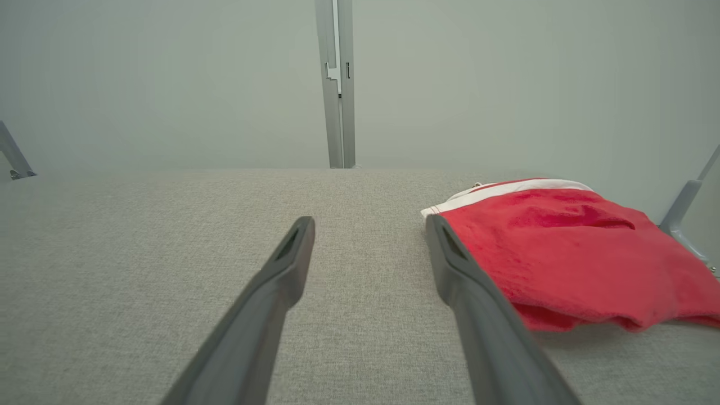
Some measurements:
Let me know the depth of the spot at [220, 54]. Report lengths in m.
0.645
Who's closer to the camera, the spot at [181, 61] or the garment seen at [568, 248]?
garment seen at [568, 248]
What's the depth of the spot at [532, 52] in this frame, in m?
0.618
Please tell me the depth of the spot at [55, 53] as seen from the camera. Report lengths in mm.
654
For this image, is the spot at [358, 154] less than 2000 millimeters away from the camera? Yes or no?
yes
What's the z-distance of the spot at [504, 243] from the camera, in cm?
20.9
